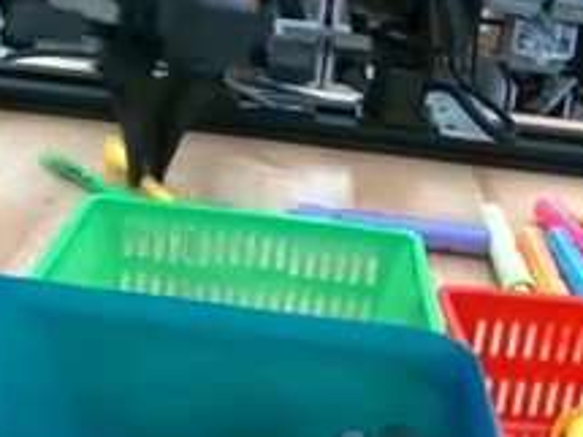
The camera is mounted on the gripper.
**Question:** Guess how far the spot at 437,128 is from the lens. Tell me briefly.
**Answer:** Somewhere near 0.716 m.

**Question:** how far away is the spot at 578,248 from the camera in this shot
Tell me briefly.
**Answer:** Approximately 0.546 m.

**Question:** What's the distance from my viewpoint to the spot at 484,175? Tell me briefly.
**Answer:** About 0.690 m.

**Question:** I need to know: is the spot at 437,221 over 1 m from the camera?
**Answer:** nope

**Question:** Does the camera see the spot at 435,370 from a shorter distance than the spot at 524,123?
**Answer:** yep

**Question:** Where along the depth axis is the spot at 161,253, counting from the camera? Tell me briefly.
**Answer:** 0.393 m.

